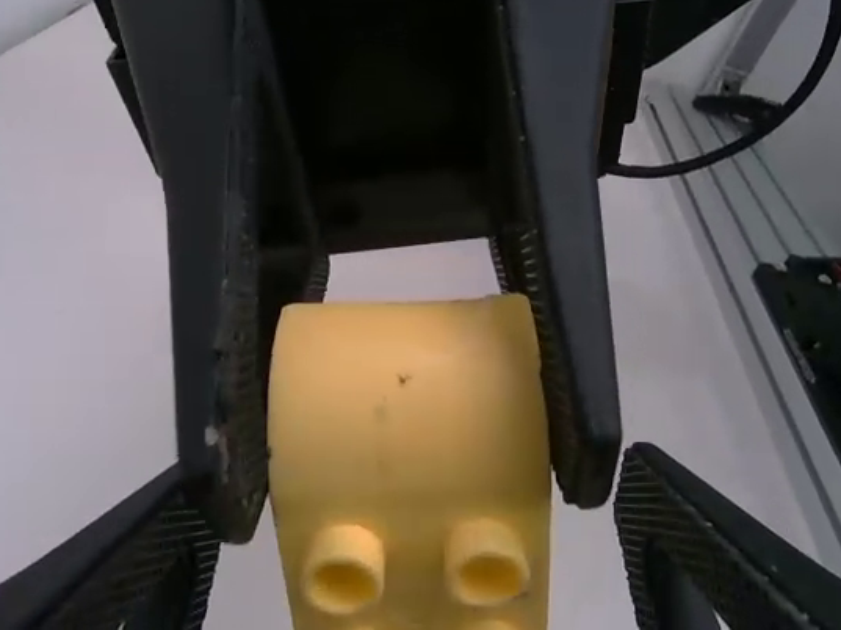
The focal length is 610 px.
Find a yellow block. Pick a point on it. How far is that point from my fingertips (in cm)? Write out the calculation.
Where the fingertips would meet: pixel (422, 481), depth ≈ 9.5 cm
Yellow block: pixel (411, 420), depth ≈ 7.0 cm
Ahead = object depth − fingertip depth = 7.0 − 9.5 = -2.5 cm
Right of the fingertips ≈ -0.1 cm
Down from the fingertips ≈ -1.6 cm
Total distance = √(ahead² + right² + down²) = √((-2.5)² + (-0.1)² + (-1.6)²) = 3.0 cm
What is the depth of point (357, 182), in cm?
12.7
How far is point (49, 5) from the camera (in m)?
0.61
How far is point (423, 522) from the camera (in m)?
0.07
